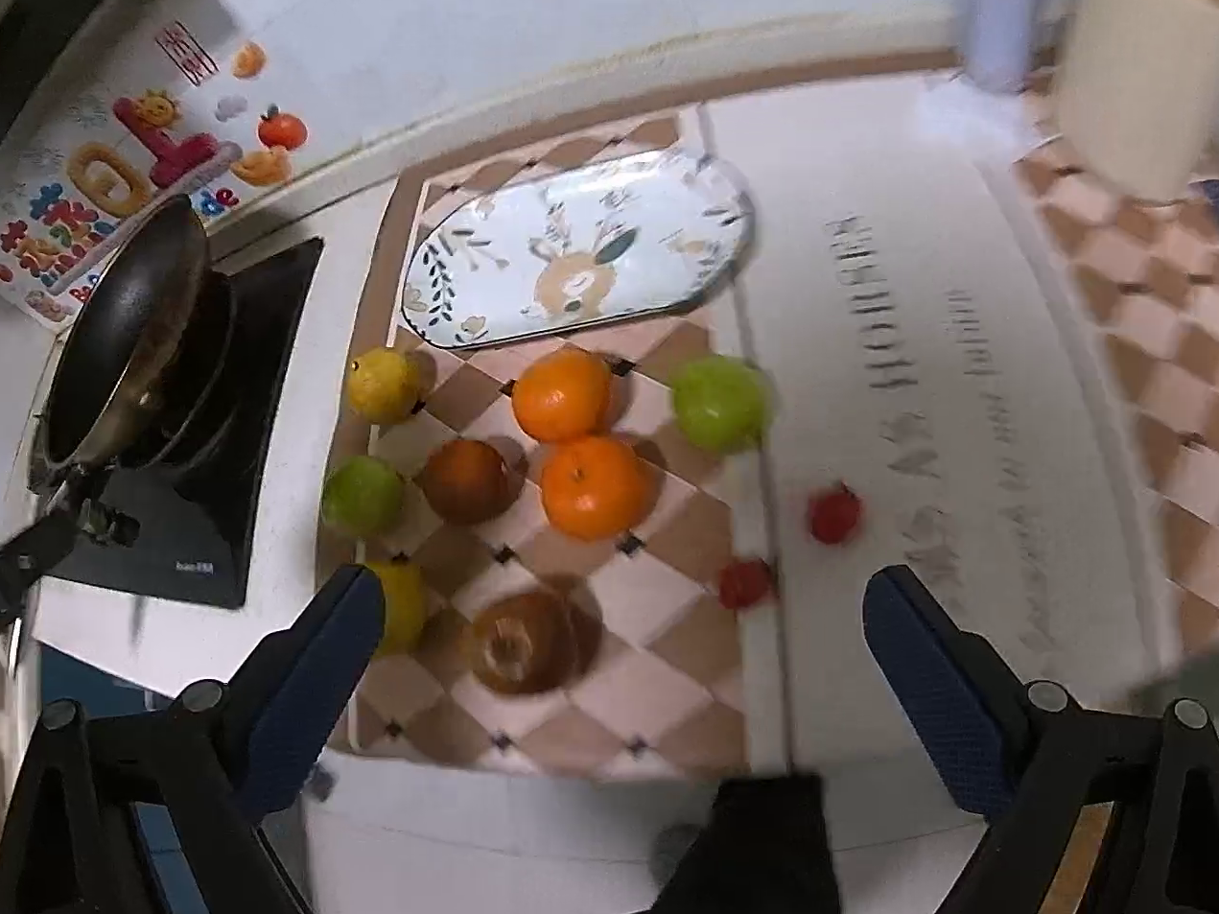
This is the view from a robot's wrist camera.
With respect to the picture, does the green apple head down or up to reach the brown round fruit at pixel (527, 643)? Down
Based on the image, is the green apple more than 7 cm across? No
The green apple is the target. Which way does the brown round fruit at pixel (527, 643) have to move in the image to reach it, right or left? Right
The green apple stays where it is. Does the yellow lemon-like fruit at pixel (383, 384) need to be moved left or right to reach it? Right
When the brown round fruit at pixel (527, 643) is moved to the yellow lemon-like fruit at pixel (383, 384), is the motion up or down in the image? Up
